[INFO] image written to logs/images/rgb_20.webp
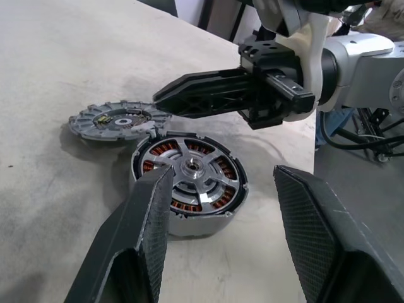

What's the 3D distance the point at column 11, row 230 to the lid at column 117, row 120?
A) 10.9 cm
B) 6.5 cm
A)
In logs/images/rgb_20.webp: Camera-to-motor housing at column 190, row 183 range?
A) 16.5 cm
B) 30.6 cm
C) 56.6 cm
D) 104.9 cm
A)
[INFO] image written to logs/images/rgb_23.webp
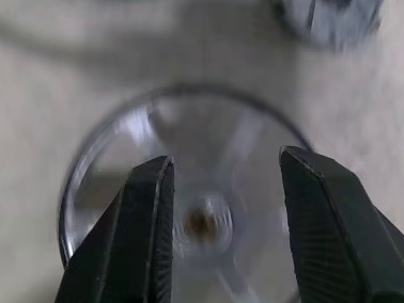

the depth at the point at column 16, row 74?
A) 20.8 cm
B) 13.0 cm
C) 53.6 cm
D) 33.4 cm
B)
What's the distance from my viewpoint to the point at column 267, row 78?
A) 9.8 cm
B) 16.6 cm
B)
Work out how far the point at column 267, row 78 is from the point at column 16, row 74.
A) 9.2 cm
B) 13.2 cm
A)
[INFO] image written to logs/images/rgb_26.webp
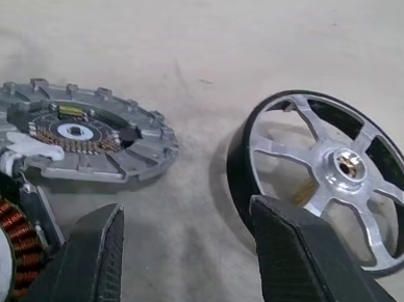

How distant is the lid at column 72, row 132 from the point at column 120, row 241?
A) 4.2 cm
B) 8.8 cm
B)
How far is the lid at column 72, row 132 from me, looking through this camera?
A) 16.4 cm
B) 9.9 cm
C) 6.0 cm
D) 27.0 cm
A)
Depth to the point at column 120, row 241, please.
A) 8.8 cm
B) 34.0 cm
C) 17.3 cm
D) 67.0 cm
A)
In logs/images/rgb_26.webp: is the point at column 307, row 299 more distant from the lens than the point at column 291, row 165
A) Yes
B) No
B)
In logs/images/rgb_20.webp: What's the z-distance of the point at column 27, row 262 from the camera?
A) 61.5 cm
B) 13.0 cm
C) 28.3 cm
B)
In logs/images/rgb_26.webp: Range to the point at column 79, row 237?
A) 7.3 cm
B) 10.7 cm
A)
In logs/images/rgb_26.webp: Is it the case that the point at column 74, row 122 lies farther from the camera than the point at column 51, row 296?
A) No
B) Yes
B)
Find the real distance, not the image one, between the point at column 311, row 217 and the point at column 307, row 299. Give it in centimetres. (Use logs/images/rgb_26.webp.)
1.9 cm
